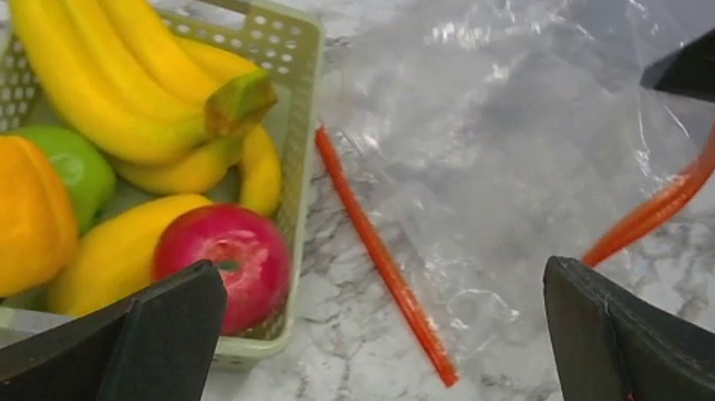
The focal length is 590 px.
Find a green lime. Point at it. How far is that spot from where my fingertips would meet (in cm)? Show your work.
Where the fingertips would meet: pixel (382, 271), depth ≈ 14.9 cm
Green lime: pixel (89, 178), depth ≈ 36.5 cm
Ahead = object depth - fingertip depth = 36.5 - 14.9 = 21.6 cm
Right of the fingertips ≈ -19.3 cm
Down from the fingertips ≈ -3.1 cm
Distance = √(ahead² + right² + down²) = √(21.6² + (-19.3)² + (-3.1)²) = 29.1 cm
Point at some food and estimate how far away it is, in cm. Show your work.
Position in the image: (230, 235)
Edge pixels: (176, 221), (279, 303)
Size in pixels = √((279 - 176)² + (303 - 221)²) = 132 px
True size ≈ 7.4 cm
Distance = focal length · true size / size in pixels = 590 · 7.4 / 132 = 33.1 cm
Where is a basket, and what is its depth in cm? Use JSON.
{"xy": [279, 38], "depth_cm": 50.4}
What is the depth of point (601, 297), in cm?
11.3
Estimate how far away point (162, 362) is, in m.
0.110
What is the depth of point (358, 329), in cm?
45.6
